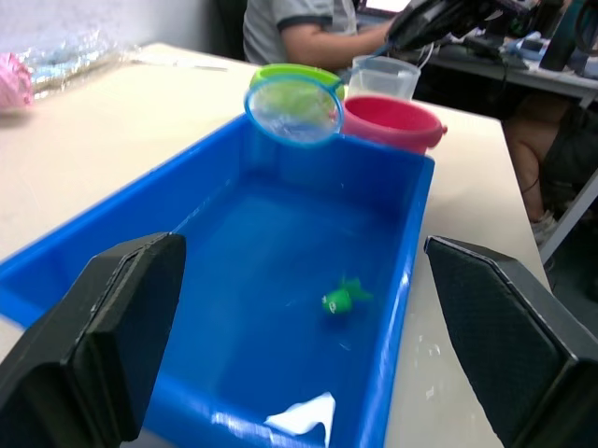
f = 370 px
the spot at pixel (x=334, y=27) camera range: 0.891 metres
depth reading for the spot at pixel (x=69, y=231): 0.198 metres
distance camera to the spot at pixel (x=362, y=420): 0.135 metres
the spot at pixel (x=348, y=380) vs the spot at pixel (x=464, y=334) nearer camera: the spot at pixel (x=464, y=334)
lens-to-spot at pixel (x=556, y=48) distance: 0.949 metres
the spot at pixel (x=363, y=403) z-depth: 0.142 metres
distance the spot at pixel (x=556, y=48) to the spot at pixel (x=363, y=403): 1.164 metres
